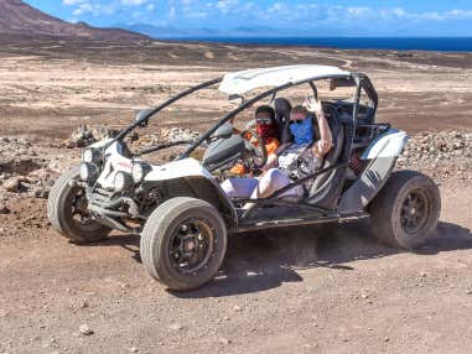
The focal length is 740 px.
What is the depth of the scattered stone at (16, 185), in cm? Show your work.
Opposite edges: (3, 187), (26, 187)
Actual span ≈ 30.7 cm
Apparent span = 26 − 3 = 23 px
Depth = focal length × actual span ÷ apparent span = 740 × 30.7 ÷ 23 = 987.7 cm
